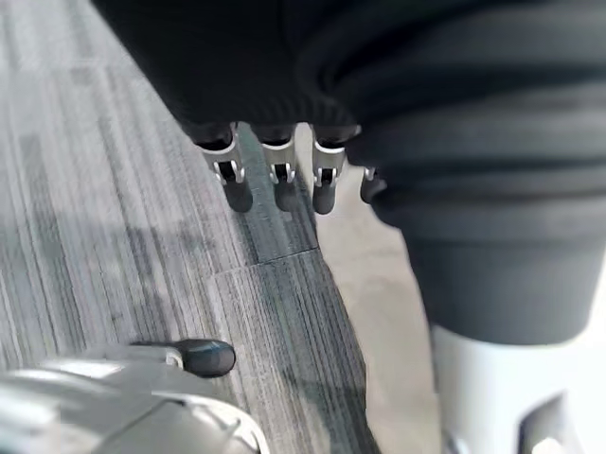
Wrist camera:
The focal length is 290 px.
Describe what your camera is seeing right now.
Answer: I see mechanical fingers with dark tips above a grey striped floor, with a large black ribbed part and a white section on the right, a pale beige area beside the floor, and a silvery mechanical part at the lower left.
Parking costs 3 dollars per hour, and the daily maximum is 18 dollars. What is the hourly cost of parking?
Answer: 3 dollars per hour
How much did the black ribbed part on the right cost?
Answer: I can't tell that from the photo.
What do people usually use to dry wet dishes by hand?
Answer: A dish towel
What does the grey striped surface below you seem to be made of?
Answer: It seems to be made of carpet, probably laid as tiles.
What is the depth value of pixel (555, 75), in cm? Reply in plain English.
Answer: Estimated at 4.3 cm.
